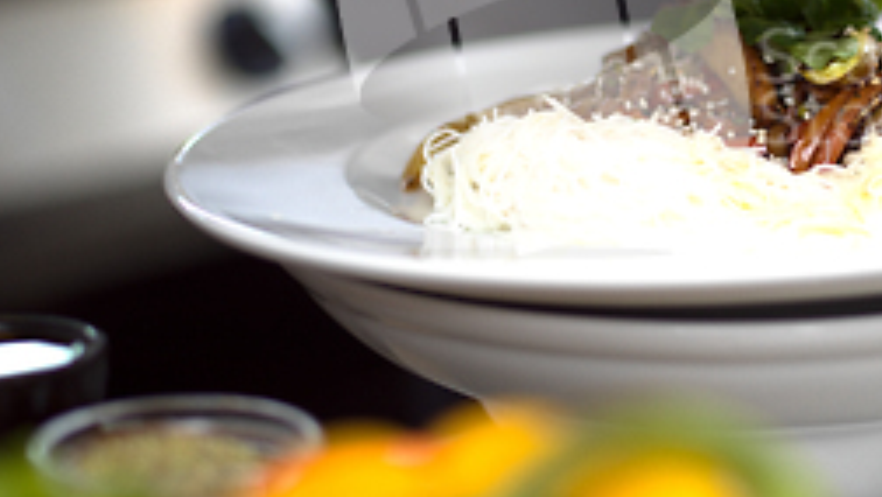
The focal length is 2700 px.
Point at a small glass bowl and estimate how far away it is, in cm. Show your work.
Pixel: (176, 456)
Opposite edges: (29, 453), (313, 449)
Span in the image = √((313 - 29)² + (453 - 449)²) = 284 px
True span ≈ 5.9 cm
Depth = focal length · true span / span in the image = 2700 · 5.9 / 284 = 56.1 cm
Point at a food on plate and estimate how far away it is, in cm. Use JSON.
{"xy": [813, 124], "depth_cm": 76.1}
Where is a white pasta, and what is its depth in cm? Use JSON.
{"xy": [719, 187], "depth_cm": 71.5}
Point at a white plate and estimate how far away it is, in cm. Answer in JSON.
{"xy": [376, 229], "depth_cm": 68.5}
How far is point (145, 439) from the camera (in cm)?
56.3
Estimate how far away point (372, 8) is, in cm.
80.1
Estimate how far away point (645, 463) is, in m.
0.489
